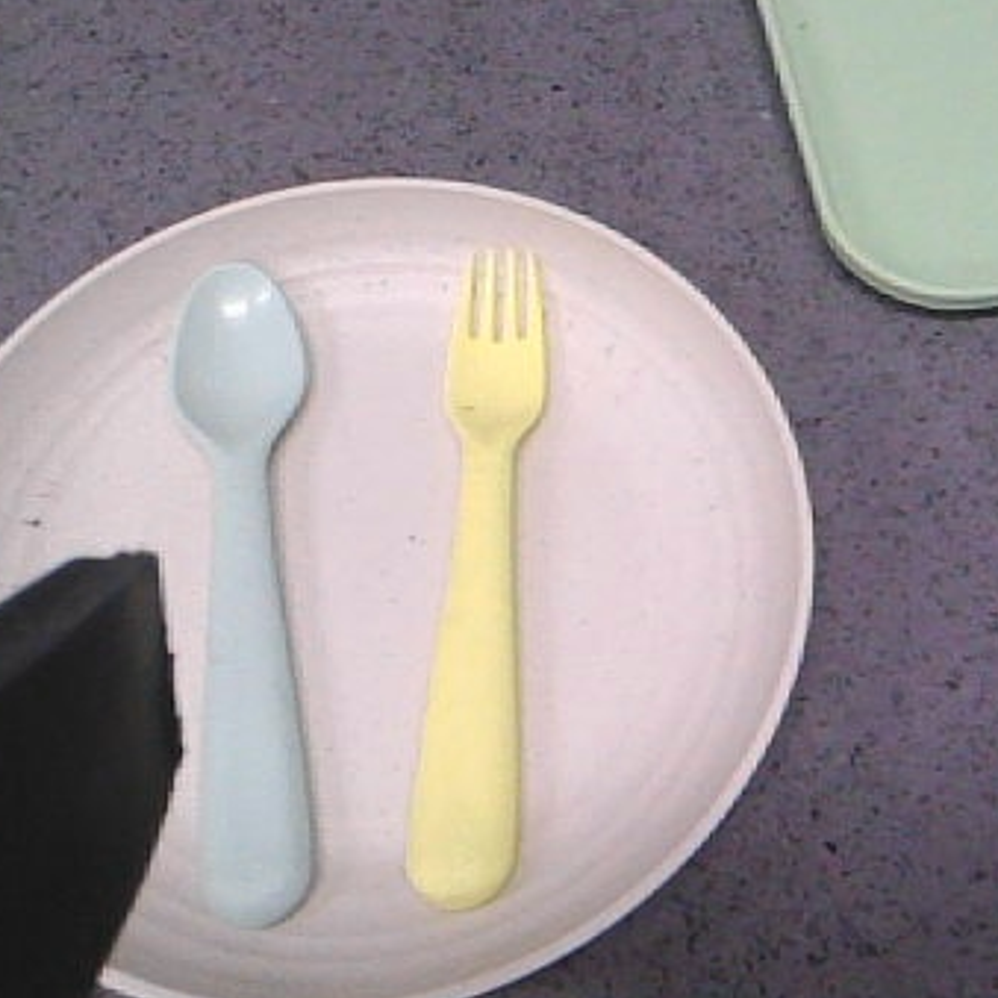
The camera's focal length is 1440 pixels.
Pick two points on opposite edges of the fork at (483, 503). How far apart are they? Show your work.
Physical size: about 16.1 cm
Edge pixels: (458, 909), (500, 251)
Size in pixels = sqrt((500 - 458)^2 + (909 - 251)^2) = 659 px
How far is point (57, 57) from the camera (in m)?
0.431
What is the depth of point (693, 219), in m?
0.405
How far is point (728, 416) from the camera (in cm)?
35.0
